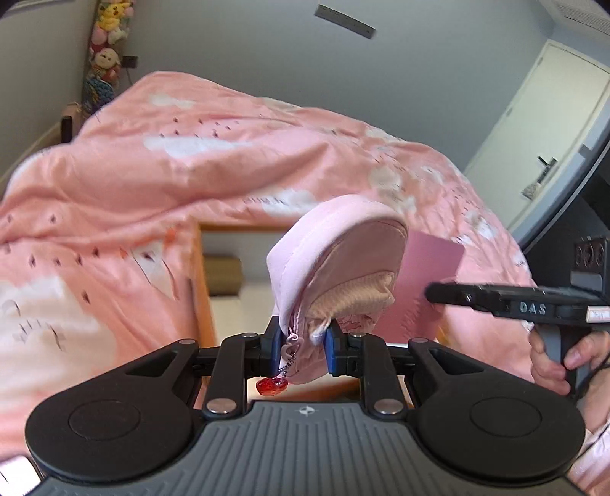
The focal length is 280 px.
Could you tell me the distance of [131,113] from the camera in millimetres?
558

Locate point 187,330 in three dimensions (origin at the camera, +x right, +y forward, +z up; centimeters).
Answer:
(-15.1, 32.9, -9.6)

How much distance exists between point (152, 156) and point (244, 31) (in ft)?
5.31

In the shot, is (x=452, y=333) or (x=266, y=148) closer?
(x=452, y=333)

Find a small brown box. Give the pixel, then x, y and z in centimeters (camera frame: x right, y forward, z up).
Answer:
(223,275), at (-10.8, 35.6, -2.7)

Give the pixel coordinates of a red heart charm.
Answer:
[272, 386]

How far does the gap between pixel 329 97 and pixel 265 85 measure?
472 mm

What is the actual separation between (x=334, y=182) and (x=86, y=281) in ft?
1.64

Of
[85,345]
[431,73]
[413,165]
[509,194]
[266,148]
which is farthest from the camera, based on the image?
[509,194]

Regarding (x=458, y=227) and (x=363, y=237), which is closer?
(x=363, y=237)

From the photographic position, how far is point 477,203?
1.15 metres

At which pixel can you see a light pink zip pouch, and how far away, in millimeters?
(339, 263), 112 millimeters

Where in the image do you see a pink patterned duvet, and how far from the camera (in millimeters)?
(172, 172), 420 millimeters

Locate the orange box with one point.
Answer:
[200,282]

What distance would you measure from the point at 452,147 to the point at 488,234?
166.9 centimetres

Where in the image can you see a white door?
(553, 134)

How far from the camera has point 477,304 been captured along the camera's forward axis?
194 millimetres

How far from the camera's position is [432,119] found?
199.6 cm

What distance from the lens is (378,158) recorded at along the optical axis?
767mm

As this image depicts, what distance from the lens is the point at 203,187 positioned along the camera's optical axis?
0.46m

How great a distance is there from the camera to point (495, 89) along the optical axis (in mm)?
1757

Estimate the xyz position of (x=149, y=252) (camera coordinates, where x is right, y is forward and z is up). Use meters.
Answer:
(-0.227, 0.365, 0.004)

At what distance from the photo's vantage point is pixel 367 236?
11.6 centimetres
